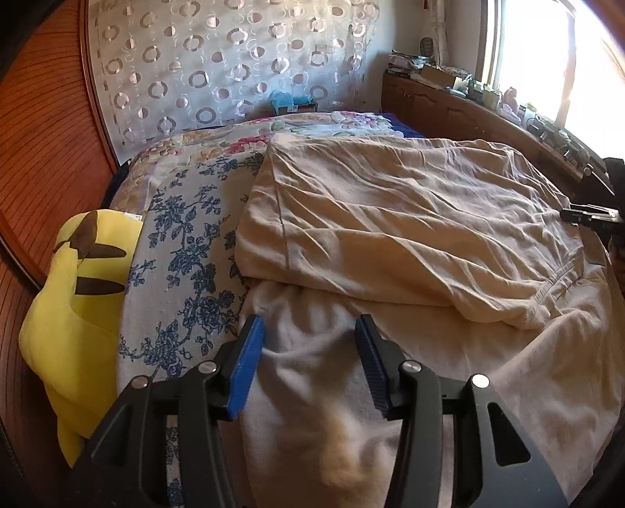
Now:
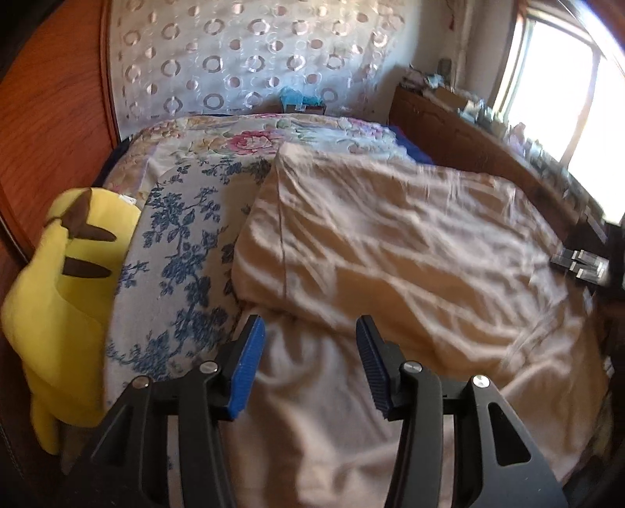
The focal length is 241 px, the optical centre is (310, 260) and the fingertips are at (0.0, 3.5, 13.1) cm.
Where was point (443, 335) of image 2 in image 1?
[459, 289]
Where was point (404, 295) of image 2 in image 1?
[411, 252]
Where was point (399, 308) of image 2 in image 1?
[408, 264]
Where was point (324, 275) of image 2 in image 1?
[326, 242]
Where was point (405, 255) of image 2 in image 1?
[408, 217]
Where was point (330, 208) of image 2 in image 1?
[326, 183]
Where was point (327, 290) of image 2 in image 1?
[330, 256]
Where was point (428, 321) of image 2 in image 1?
[440, 277]
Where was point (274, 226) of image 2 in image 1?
[272, 206]
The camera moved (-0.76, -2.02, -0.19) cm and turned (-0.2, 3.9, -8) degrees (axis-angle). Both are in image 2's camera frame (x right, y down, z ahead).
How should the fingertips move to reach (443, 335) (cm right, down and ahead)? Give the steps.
Same point in image 1: (459, 289)
Lens distortion: too large to triangulate
Depth by eye: about 13.7 cm
Right of the camera: about 8.9 cm
Down from the camera: about 5.0 cm
Offset = (right, down, depth) - fingertips = (8.9, 5.0, 13.7) - (0.0, 3.5, 13.1) = (8.9, 1.5, 0.6) cm
Would closing now pinch that exact spot? no
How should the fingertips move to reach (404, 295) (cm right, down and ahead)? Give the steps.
Same point in image 1: (411, 252)
Lens distortion: too large to triangulate
Depth by eye: about 14.5 cm
Right of the camera: about 6.0 cm
Down from the camera: about 2.3 cm
Offset = (right, down, depth) - fingertips = (6.0, 2.3, 14.5) - (0.0, 3.5, 13.1) = (6.0, -1.2, 1.4) cm
Would closing now pinch that exact spot? no
